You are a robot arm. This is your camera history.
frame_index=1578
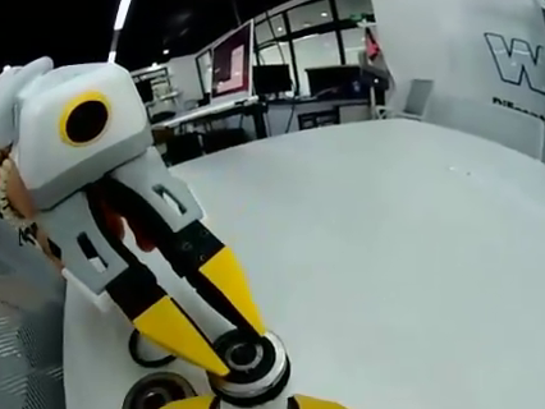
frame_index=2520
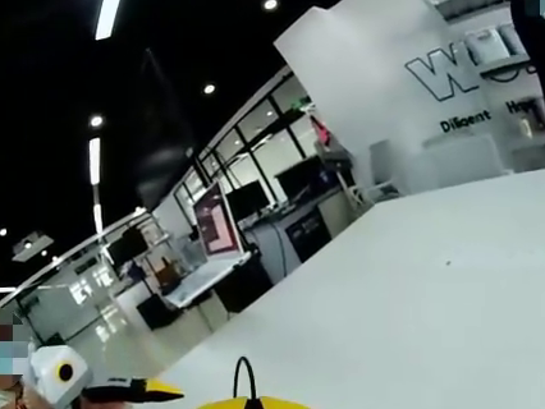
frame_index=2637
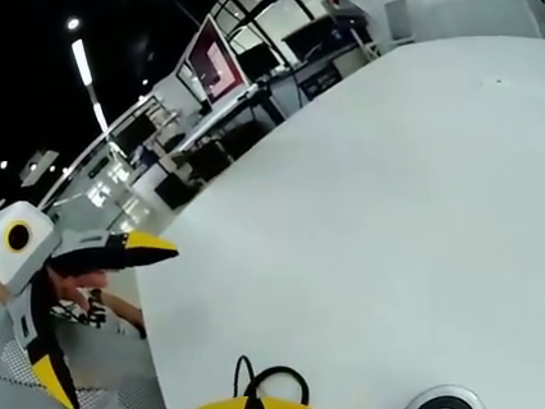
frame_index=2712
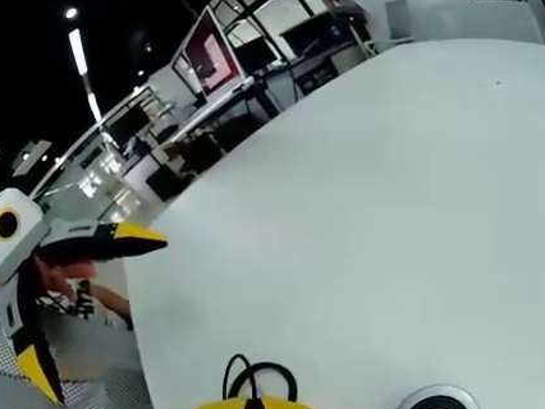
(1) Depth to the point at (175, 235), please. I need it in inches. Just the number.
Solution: 15.4
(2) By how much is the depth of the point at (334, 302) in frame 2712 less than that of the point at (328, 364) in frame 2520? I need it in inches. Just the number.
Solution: 6.8
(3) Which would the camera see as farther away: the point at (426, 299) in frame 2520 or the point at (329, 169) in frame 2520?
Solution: point at (329, 169) in frame 2520
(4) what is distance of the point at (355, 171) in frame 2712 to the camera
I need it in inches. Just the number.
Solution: 10.6
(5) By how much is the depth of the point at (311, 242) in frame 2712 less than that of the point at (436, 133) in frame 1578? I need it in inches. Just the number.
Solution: 21.1
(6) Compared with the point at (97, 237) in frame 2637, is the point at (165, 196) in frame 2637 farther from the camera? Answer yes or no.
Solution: Yes.
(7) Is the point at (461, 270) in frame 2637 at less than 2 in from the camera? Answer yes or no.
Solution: No.
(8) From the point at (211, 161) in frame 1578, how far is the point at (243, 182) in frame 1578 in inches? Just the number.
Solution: 7.5
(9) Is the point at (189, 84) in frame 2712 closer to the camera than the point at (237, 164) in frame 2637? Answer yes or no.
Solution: No.
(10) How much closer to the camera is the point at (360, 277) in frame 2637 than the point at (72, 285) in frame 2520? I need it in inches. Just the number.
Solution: 156.8
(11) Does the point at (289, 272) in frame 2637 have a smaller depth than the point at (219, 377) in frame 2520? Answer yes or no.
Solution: Yes.
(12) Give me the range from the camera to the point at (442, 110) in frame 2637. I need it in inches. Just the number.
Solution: 11.6
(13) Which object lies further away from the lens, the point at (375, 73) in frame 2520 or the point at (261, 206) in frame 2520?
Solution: point at (261, 206) in frame 2520
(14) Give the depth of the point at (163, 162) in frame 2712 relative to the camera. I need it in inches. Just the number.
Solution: 138.9
